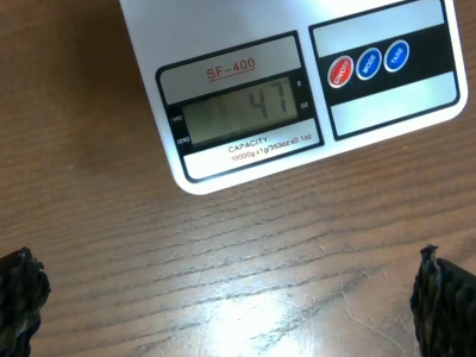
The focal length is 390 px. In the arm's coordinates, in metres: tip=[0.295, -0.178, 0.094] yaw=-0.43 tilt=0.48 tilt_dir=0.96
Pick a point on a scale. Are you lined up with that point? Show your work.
Scale: at (296, 42)
Spot straight below the gripper: (211, 214)
Gap right in the image ≈ 0.036 m
Gap up in the image ≈ 0.082 m
Image right, in the arm's axes = (cos(yaw), sin(yaw)) = (cos(-0.43), sin(-0.43)) = (0.909, -0.417)
Image up, in the arm's axes = (-sin(yaw), cos(yaw)) = (0.417, 0.909)
Move = gap right × image right + gap up × image up = 0.036 × (0.909, -0.417) + 0.082 × (0.417, 0.909) = (0.067, 0.060) m
New position = tip + move = (0.295, -0.178) + (0.067, 0.060) = (0.362, -0.118) m
Length of the move = √(0.067² + 0.060²) = 0.090 m
Lined up (within 0.02 m)? 0.090 ≥ 0.02, so no
